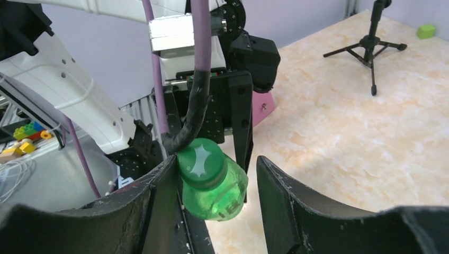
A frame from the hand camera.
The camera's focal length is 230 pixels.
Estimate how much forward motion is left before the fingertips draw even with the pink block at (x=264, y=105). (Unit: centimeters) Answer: About 30.1 cm.
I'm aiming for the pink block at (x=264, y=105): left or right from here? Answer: Confirmed: right.
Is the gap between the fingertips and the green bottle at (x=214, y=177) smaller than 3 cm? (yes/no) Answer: Yes.
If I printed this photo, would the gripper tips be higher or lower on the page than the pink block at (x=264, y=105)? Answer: The gripper tips are lower in the photo.
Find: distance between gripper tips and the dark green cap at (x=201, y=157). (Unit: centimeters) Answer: Looks like 1.9 cm.
